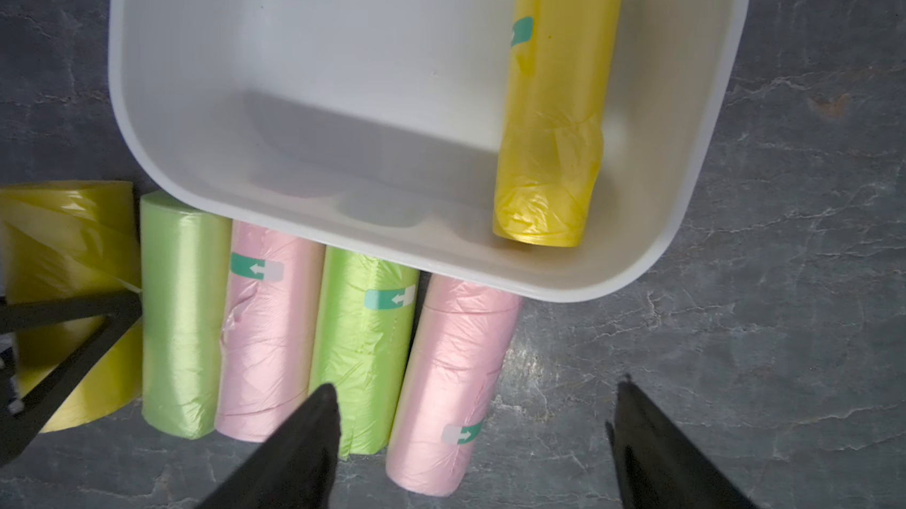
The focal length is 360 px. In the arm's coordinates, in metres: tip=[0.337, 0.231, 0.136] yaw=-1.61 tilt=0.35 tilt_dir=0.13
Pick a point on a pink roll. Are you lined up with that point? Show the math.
Pink roll: at (468, 314)
Where the gripper would land: (483, 290)
Error right in the image: about -0.008 m
Error up in the image: about -0.012 m
Image right, in the arm's axes = (cos(yaw), sin(yaw)) = (cos(-1.61), sin(-1.61)) = (-0.039, -0.999)
Image up, in the arm's axes = (-sin(yaw), cos(yaw)) = (0.999, -0.039)
Move = error right * image right + error up * image up = -0.008 * (-0.039, -0.999) + (-0.012) * (0.999, -0.039) = (-0.012, 0.008) m
Goal = tip + move = (0.337, 0.231) + (-0.012, 0.008) = (0.325, 0.239) m
Length of the move = sqrt((-0.012)^2 + 0.008^2) = 0.014 m
Lined up (within 0.02 m)? 0.014 < 0.02, so yes
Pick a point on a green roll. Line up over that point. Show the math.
Green roll: at (186, 236)
Where the gripper would land: (483, 290)
Error right in the image: about -0.151 m
Error up in the image: about 0.022 m
Image right, in the arm's axes = (cos(yaw), sin(yaw)) = (cos(-1.61), sin(-1.61)) = (-0.039, -0.999)
Image up, in the arm's axes = (-sin(yaw), cos(yaw)) = (0.999, -0.039)
Move = error right * image right + error up * image up = -0.151 * (-0.039, -0.999) + 0.022 * (0.999, -0.039) = (0.028, 0.150) m
Goal = tip + move = (0.337, 0.231) + (0.028, 0.150) = (0.365, 0.381) m
Length of the move = sqrt(0.028^2 + 0.150^2) = 0.153 m
Lined up before moving (within 0.02 m)? 0.153 >= 0.02, so no
